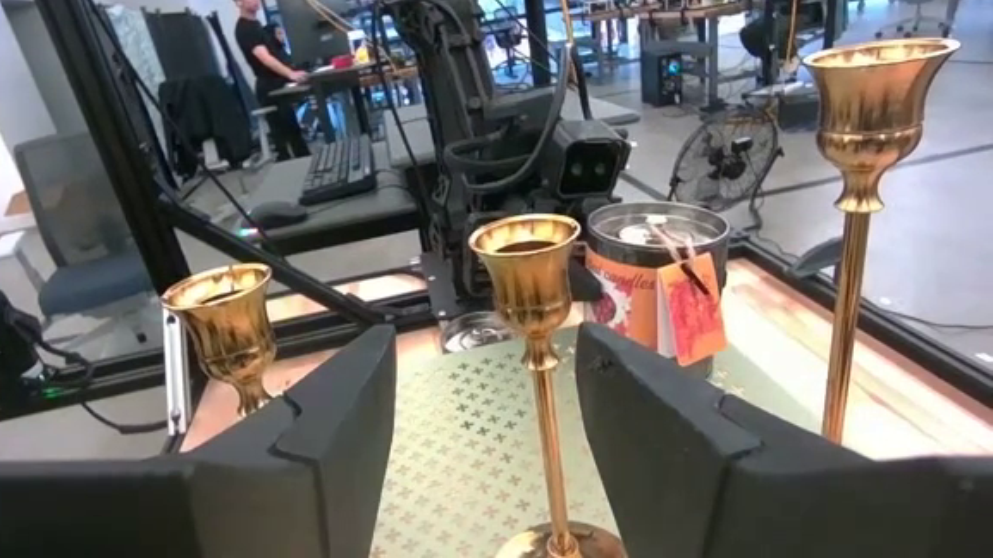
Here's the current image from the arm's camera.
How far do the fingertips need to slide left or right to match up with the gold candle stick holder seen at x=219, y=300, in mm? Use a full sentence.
The TCP must translate sideways to align with the gold candle stick holder seen at x=219, y=300, by 73 mm to the left.
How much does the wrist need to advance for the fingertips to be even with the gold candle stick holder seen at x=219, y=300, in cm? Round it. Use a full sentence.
Ignoring sideways offset, the gold candle stick holder seen at x=219, y=300 is ahead of the fingertips along the gripper's pointing direction by 5 cm.
